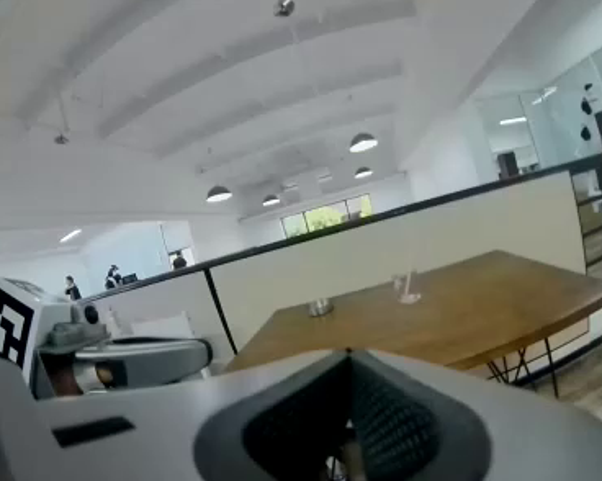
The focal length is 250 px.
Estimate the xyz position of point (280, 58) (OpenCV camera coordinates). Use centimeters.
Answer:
(-41.6, -273.9, 325.0)

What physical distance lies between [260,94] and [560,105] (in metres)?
4.96

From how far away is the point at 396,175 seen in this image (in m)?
5.95

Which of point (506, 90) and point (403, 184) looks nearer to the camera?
point (506, 90)

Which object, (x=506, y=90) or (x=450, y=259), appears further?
(x=506, y=90)

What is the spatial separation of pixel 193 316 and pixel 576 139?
495.9 cm

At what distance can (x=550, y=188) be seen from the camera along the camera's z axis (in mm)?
752

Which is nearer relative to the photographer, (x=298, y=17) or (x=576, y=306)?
(x=576, y=306)

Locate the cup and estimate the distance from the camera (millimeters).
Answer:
(406, 287), 690 millimeters

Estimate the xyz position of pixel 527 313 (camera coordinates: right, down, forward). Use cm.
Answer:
(46.9, 16.7, 37.9)

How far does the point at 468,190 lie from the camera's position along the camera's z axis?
866mm

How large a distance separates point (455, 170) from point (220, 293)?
4.21 metres

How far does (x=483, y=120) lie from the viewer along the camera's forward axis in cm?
299.3

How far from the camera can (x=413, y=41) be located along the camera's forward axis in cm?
302.6

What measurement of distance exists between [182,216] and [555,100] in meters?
7.79

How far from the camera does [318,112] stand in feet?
15.14

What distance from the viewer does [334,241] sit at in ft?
3.34

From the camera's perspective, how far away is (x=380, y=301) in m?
0.80
